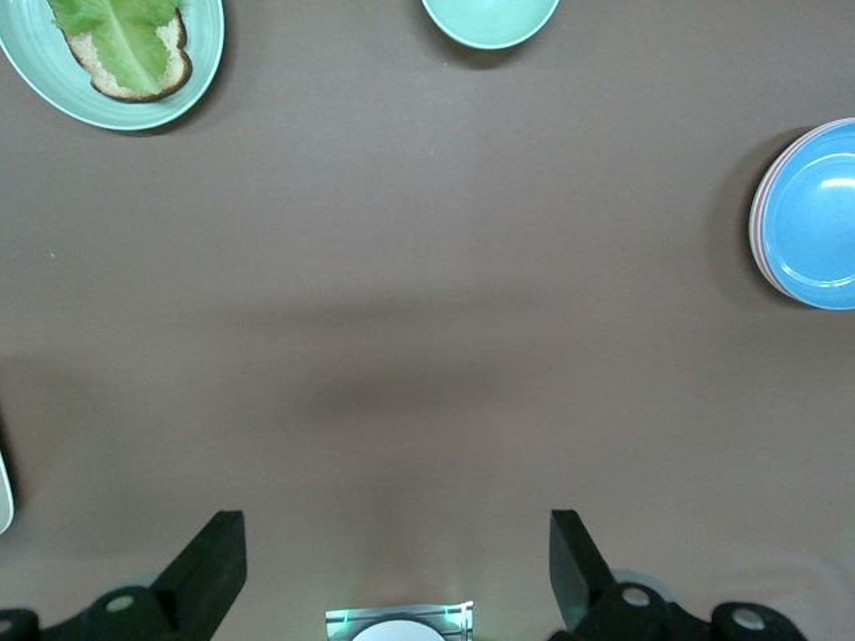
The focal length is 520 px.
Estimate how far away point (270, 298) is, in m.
0.561
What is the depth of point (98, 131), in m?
0.505
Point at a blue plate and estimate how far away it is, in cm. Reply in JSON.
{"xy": [818, 215], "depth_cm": 57.1}
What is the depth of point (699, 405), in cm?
63.2
